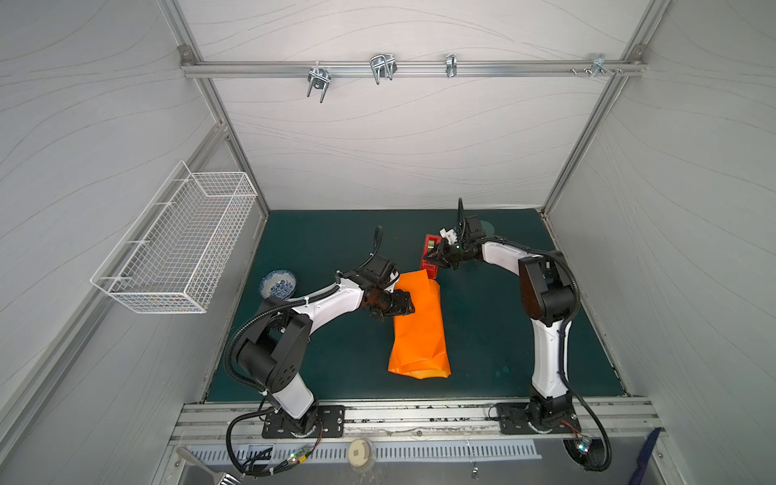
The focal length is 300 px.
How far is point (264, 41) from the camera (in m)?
0.800
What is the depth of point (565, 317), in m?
0.601
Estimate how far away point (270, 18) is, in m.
0.767
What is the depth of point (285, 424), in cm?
68.7
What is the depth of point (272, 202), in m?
1.239
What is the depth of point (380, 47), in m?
0.813
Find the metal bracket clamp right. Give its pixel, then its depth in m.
(597, 63), 0.787 m
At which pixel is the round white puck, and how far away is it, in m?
(359, 450), 0.621 m
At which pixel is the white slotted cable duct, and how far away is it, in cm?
(233, 454), 68.3 cm
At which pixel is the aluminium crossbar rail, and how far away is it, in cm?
(382, 66), 79.5 cm
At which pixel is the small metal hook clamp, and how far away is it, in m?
(451, 70), 0.804 m
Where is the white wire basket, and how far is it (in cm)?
(169, 260), 69.0 cm
